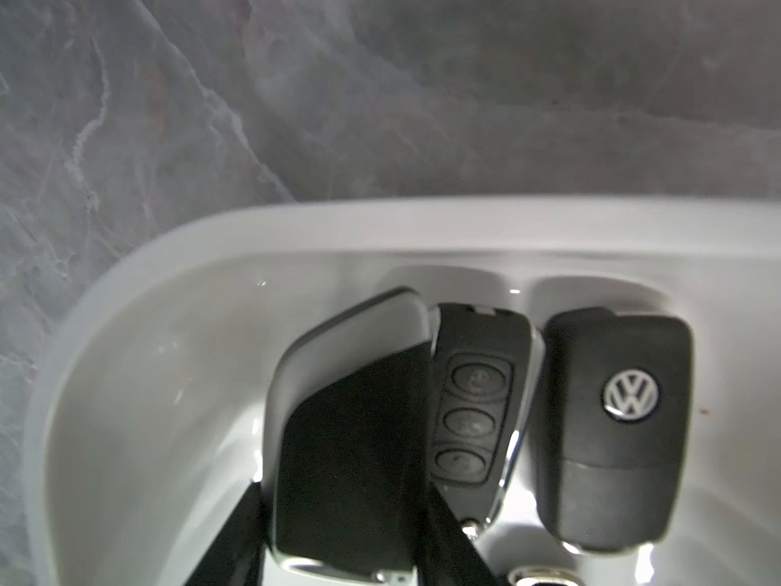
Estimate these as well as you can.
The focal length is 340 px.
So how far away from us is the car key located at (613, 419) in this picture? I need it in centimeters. 8.9
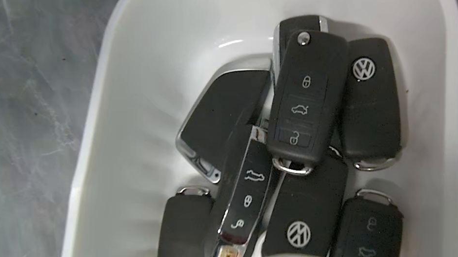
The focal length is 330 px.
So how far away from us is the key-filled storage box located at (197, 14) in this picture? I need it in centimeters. 19.4
